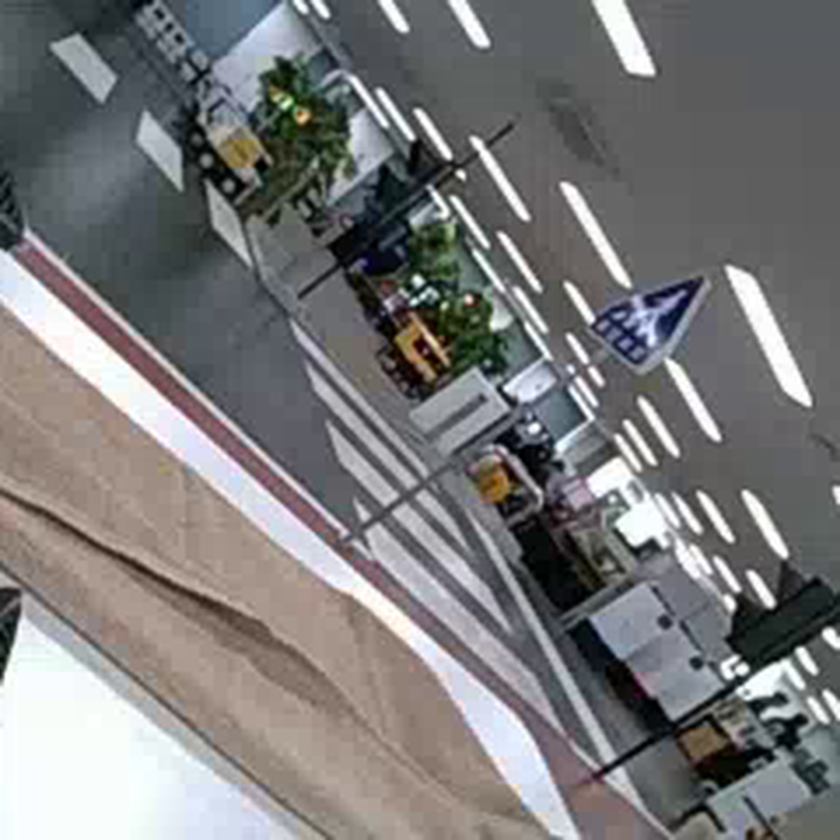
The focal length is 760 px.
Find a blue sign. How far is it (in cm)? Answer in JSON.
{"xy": [642, 323], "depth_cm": 329.9}
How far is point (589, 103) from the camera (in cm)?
500.5
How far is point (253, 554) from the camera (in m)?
0.520
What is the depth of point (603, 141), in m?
5.279
